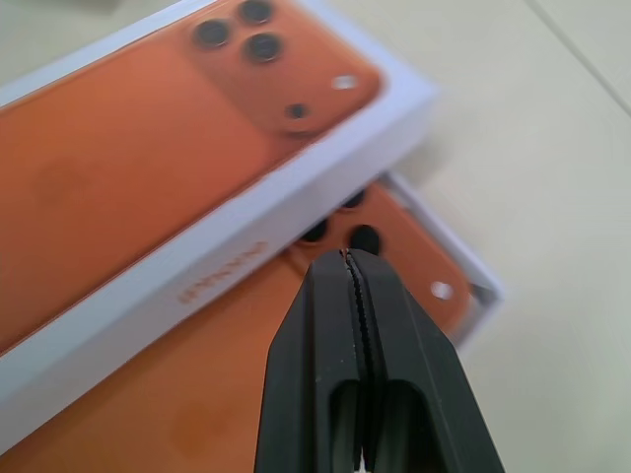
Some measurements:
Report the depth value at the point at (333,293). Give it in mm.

72 mm

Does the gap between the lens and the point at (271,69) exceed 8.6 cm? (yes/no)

yes

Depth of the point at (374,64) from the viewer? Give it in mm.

147 mm

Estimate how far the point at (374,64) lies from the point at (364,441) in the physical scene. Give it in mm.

130 mm

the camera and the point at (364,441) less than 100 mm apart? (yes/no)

yes

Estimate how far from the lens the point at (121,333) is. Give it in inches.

4.2 in

